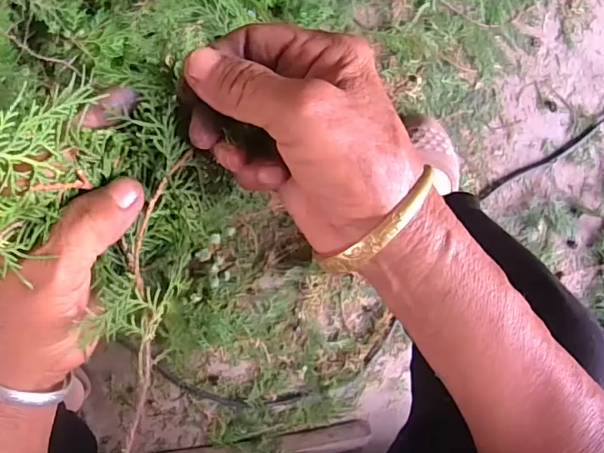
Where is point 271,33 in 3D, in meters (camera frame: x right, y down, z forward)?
(-0.009, -0.081, 0.208)

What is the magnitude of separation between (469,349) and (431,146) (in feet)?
1.573

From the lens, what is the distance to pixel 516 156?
72.4cm

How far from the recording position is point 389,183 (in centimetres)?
18.6

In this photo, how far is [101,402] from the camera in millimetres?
667

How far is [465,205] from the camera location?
1.433ft

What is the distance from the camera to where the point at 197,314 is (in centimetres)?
66.0

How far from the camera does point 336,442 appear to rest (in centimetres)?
69.9

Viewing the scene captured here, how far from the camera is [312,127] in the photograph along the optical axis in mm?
177

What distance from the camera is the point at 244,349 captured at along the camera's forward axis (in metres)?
0.700

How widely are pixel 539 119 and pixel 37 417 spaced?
0.745m

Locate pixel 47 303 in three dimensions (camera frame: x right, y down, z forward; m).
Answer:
(-0.098, 0.031, 0.182)

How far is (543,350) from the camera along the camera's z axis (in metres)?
0.208

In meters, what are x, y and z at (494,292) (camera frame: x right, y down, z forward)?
(0.082, 0.026, 0.202)
